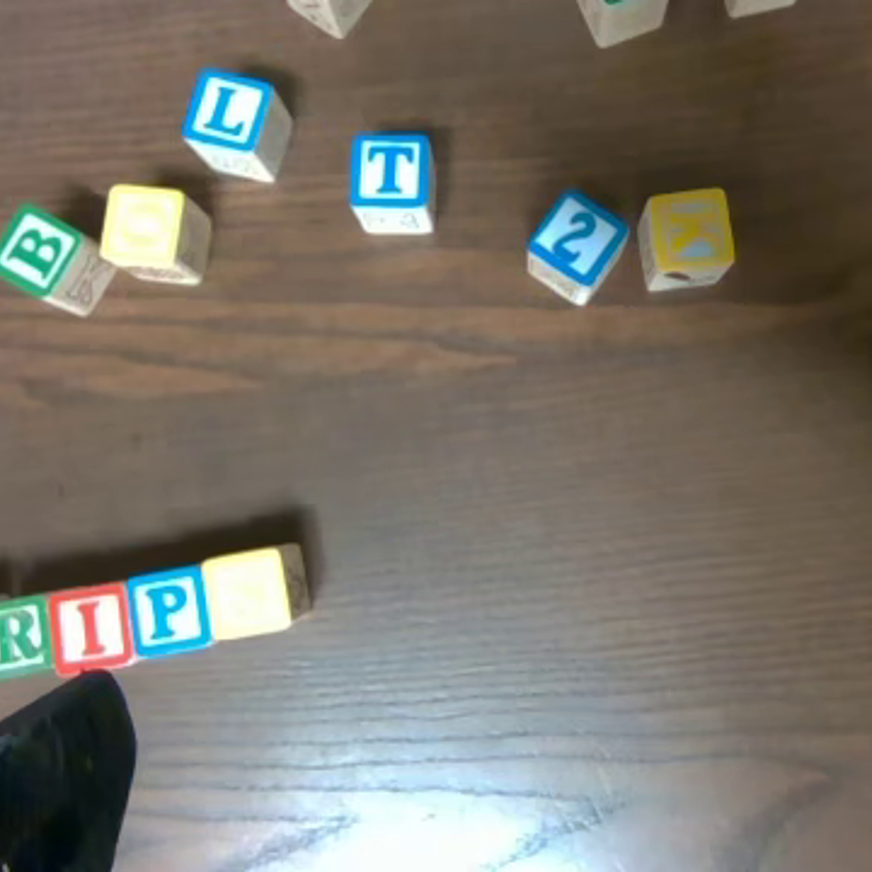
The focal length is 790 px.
### How far across, left or right, is the green-faced cube seen at [44, 257] from the jaws?
A) 18 cm to the left
B) 18 cm to the right
A

### How far across, left or right, is the yellow cube seen at [255, 580] from the jaws?
A) 10 cm to the left
B) 10 cm to the right
A

### How far across, left or right, is the yellow-faced cube seen at [686, 221] from the jaws?
A) 7 cm to the right
B) 7 cm to the left
A

### How far is the green-faced cube seen at [44, 257] beyond where the jaws currently end, along the gripper axis?
A) 88 cm
B) 23 cm
C) 45 cm
B

### Need the vertical delta between the gripper's pointing axis and the yellow-faced cube seen at [686, 221] in gripper coordinates. Roughly is fine.
2 cm up

### How far forward of the tool tip is the yellow cube seen at [255, 580], along the tool axis?
A) 9 cm
B) 5 cm
C) 17 cm
D) 32 cm
C

### How far in front of the end effector tip, along its axis, is the yellow-faced cube seen at [686, 221]?
A) 47 cm
B) 24 cm
B

